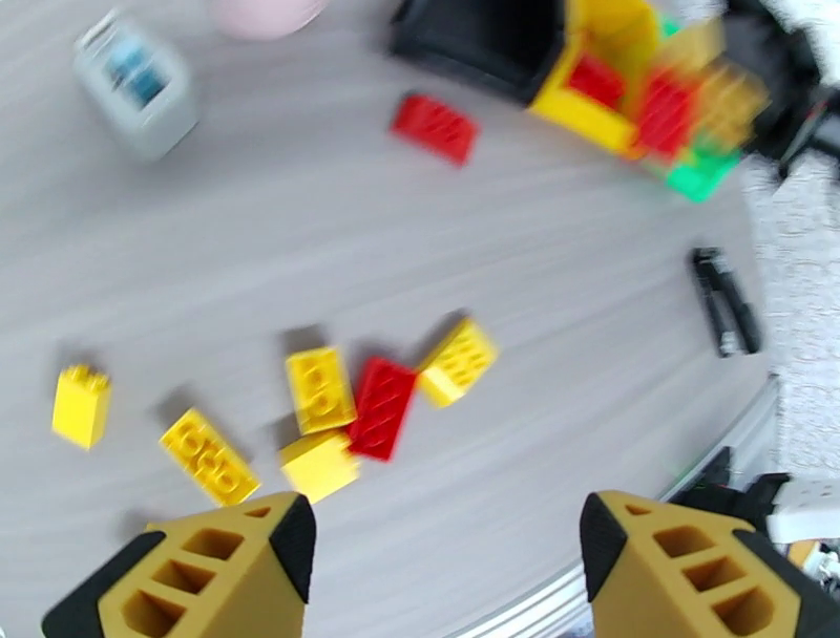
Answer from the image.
To line up sideways with the red lego at x=386, y=388, should the gripper move to the left or to the right? left
Gripper should avoid the pink cup at x=240, y=18. Up or down in the image? down
Would the fingertips end up short of the red lego at x=386, y=388 if the gripper moved forward exactly 7 centimeters? True or false? true
With respect to the picture, does the red lego at x=386, y=388 head down or up to reach the pink cup at x=240, y=18? up
Compared to the red lego at x=386, y=388, does the pink cup at x=240, y=18 lie to the left or the right in this wrist-camera image? left
